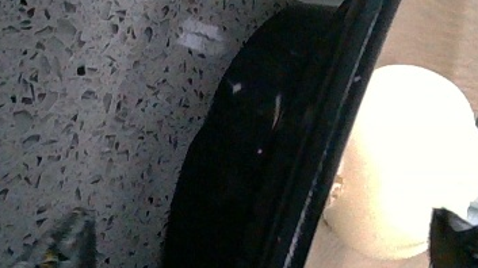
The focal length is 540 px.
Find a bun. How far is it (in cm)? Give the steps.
Location: (405, 165)
Opposite edges: (383, 258), (443, 77)
Apparent size = √((443 − 383)² + (258 − 77)²) = 191 px
Real size ≈ 5.3 cm
Depth = focal length × real size ÷ apparent size = 540 × 5.3 ÷ 191 = 15.0 cm
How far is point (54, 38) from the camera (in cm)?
8.7
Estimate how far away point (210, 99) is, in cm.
13.6
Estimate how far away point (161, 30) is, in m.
0.111
